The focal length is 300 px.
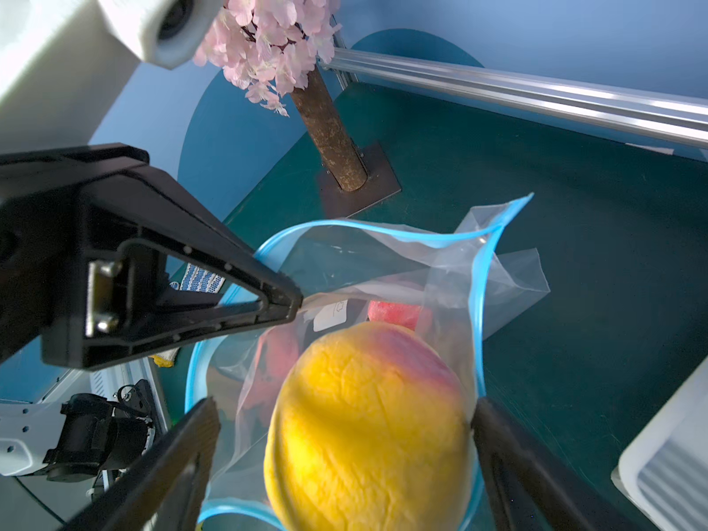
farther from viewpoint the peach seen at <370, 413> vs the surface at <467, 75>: the surface at <467, 75>
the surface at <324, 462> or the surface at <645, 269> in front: the surface at <324, 462>
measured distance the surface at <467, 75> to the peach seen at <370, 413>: 0.542 metres
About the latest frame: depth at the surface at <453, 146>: 0.521 metres
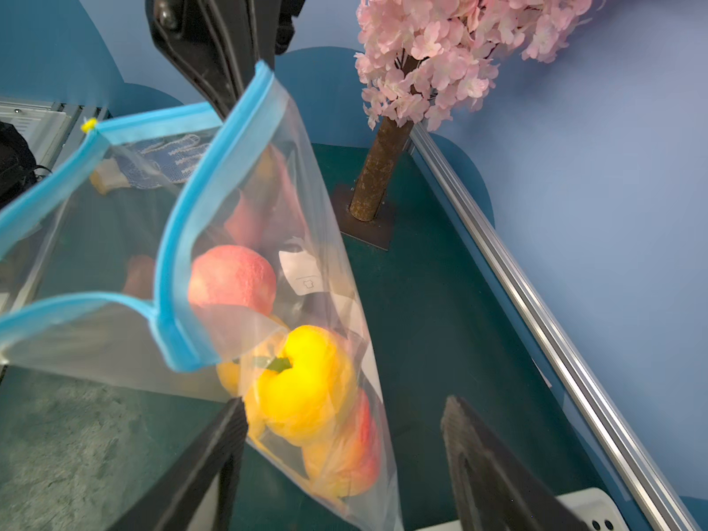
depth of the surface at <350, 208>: 0.633 metres
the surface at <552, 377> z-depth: 0.510 metres
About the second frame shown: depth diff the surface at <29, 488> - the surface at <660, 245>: -0.119 metres
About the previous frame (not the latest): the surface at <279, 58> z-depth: 0.329 metres
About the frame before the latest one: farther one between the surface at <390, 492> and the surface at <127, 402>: the surface at <127, 402>
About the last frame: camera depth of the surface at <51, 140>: 0.528 metres
